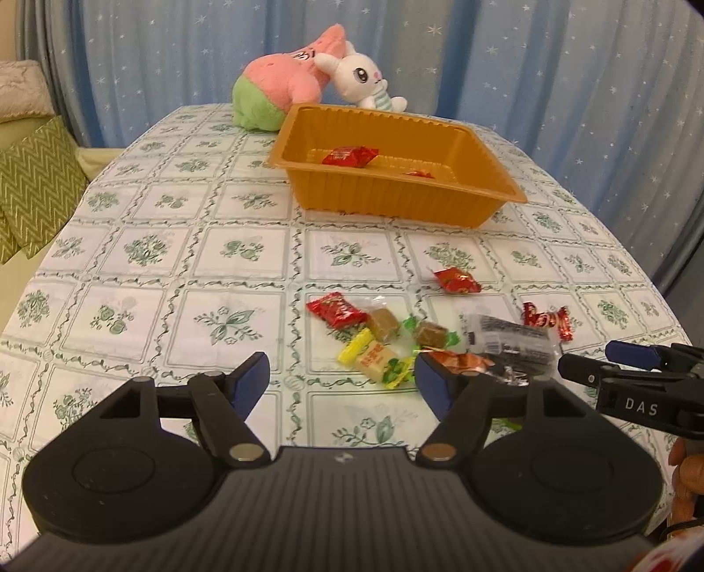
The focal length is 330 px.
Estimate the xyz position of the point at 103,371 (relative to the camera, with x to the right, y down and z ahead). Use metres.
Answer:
(-0.171, 0.066, 0.181)

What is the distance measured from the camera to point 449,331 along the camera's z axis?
22.9cm

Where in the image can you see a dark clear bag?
(506, 339)

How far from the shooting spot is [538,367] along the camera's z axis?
0.690ft

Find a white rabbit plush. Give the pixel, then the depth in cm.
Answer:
(361, 79), 47.6 cm

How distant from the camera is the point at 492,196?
0.976ft

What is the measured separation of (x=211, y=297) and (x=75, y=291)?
0.458 feet

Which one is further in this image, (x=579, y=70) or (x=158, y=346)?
(x=579, y=70)

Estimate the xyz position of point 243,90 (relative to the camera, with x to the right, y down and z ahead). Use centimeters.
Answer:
(-16.2, -30.3, 45.1)

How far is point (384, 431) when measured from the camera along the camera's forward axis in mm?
184

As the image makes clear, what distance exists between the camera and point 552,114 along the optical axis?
0.704 meters

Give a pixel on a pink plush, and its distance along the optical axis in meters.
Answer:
[282,86], 0.435 meters

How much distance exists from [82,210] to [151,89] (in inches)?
31.30

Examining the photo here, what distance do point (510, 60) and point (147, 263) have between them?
89.8 cm

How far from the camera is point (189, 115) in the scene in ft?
1.889

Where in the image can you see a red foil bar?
(548, 320)

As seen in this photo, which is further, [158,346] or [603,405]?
[158,346]

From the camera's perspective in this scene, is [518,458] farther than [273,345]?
No

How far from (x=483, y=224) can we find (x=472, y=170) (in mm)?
88

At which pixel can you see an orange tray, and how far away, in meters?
[374, 194], 0.319 meters

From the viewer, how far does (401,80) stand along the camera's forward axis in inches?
27.04

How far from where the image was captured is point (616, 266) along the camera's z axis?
351 mm
